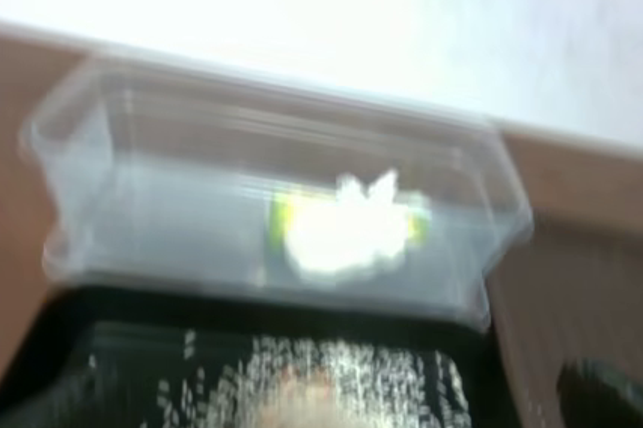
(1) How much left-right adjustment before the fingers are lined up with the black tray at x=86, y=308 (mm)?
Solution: left by 154mm
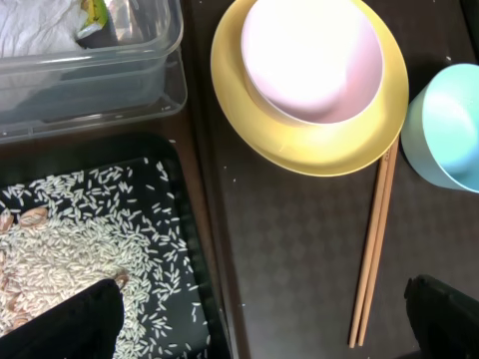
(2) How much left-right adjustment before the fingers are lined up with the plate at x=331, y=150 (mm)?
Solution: right by 64mm
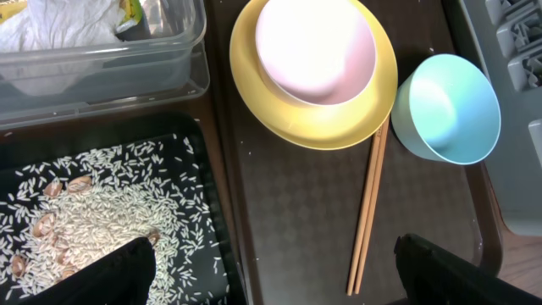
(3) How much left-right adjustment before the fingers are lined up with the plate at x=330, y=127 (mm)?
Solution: right by 62mm
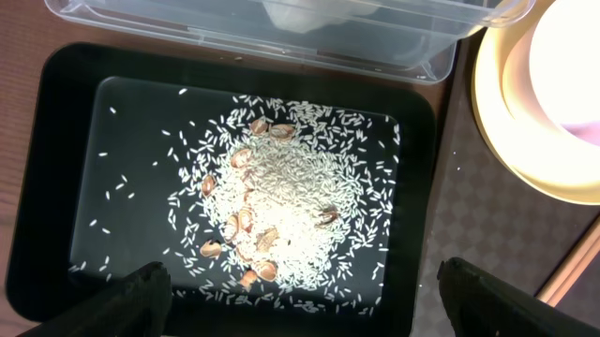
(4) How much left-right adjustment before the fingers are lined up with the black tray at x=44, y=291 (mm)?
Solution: left by 182mm
